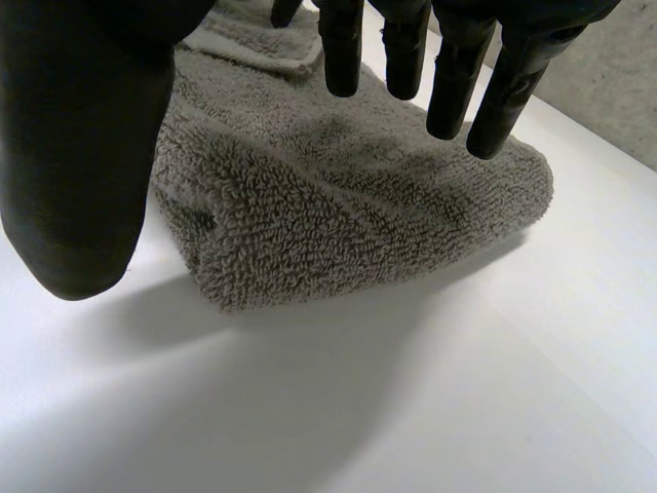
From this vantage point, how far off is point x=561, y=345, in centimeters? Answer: ~18.9 cm
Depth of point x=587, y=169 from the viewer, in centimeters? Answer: ~43.6 cm
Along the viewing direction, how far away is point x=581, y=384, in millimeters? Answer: ~176 mm
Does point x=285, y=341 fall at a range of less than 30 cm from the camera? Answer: Yes
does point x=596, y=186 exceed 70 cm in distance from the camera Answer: No
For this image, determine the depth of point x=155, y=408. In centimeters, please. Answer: ~12.5 cm
